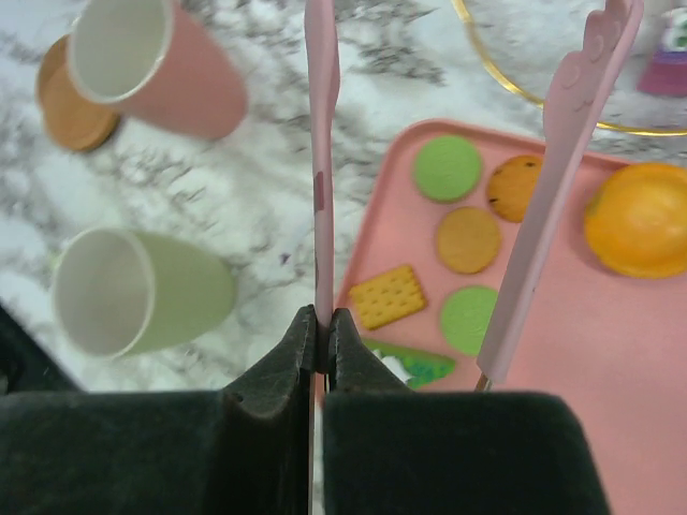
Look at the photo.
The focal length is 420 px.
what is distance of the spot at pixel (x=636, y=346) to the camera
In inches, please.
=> ~9.6 inches
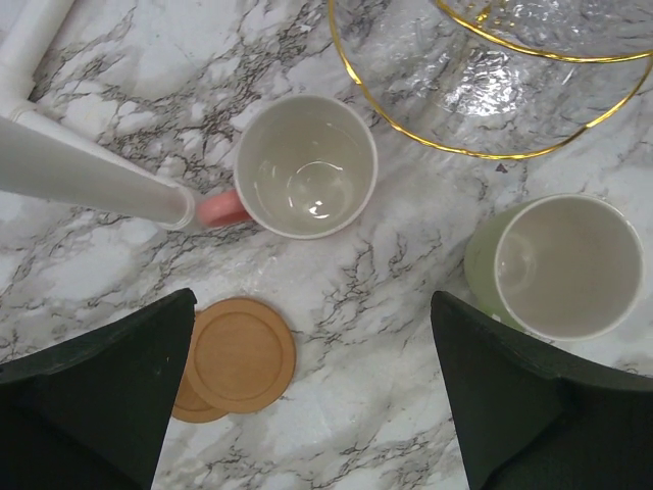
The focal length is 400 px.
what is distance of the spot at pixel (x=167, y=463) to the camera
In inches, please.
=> ~13.0 inches
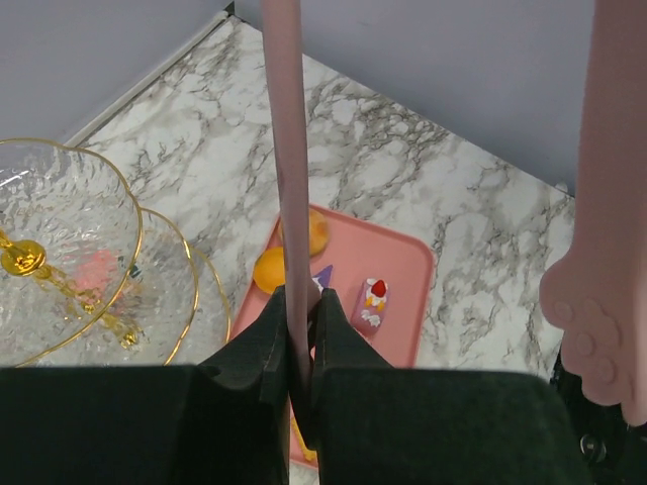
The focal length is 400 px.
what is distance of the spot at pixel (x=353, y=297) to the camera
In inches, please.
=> ~20.0 inches
